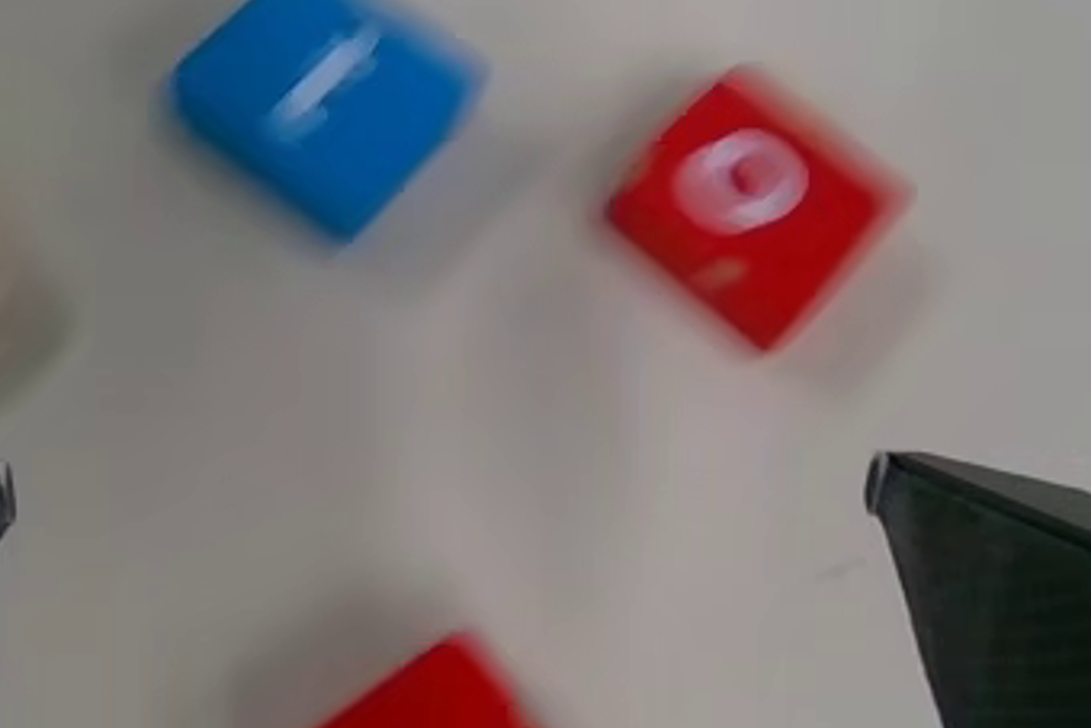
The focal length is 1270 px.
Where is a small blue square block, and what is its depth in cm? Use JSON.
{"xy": [322, 91], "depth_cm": 17.2}
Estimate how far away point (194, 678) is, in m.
0.141
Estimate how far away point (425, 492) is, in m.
0.156
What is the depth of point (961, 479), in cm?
9.3
